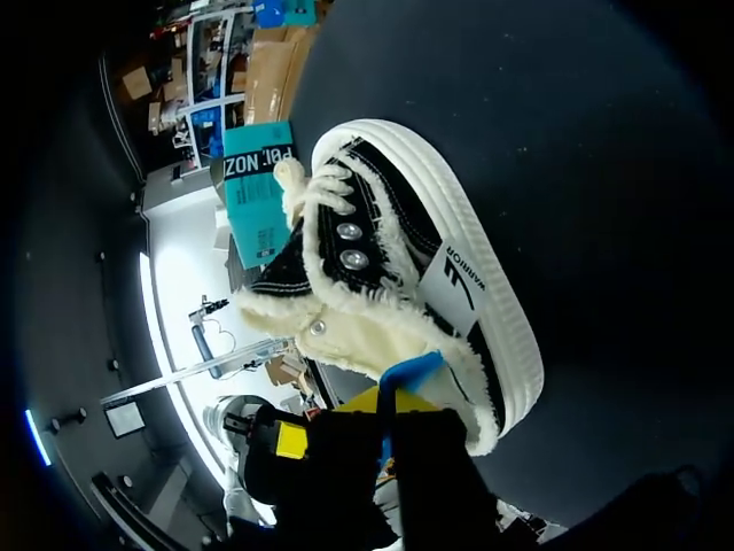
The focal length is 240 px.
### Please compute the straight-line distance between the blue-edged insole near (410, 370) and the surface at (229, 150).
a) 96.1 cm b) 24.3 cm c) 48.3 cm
c)

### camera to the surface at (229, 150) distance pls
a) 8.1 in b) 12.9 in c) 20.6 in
b)

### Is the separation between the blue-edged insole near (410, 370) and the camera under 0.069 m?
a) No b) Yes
a)

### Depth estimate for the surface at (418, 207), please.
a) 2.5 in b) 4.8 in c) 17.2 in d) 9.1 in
b)

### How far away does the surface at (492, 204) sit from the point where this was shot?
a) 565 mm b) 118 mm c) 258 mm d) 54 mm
b)

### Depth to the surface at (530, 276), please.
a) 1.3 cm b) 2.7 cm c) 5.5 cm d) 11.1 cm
d)

